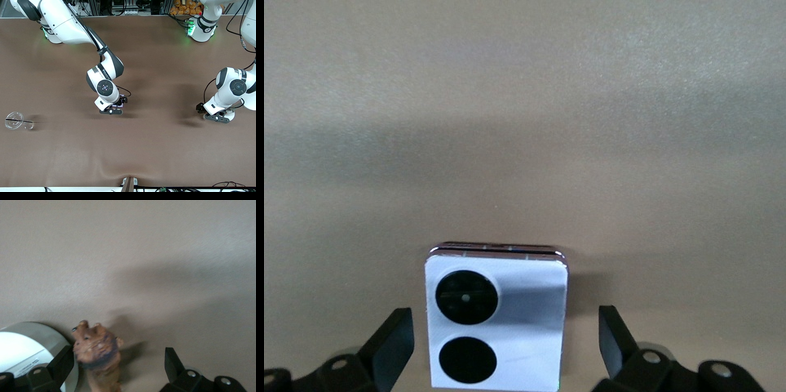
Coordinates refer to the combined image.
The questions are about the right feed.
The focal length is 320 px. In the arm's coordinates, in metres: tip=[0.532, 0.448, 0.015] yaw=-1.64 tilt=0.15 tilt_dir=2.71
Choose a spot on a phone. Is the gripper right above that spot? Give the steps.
Phone: at (499, 318)
Spot straight below the gripper: (506, 312)
Error right in the picture ≈ -0.003 m
Error up in the picture ≈ 0.001 m
Picture right, in the arm's axes = (cos(yaw), sin(yaw)) = (cos(-1.64), sin(-1.64)) = (-0.069, -0.998)
Picture up, in the arm's axes = (-sin(yaw), cos(yaw)) = (0.998, -0.069)
Move = error right × picture right + error up × picture up = -0.003 × (-0.069, -0.998) + 0.001 × (0.998, -0.069) = (0.001, 0.003) m
New position = tip + move = (0.532, 0.448) + (0.001, 0.003) = (0.533, 0.451) m
Length of the move = √(0.001² + 0.003²) = 0.003 m
Lined up (within 0.02 m)? 0.003 < 0.02, so yes
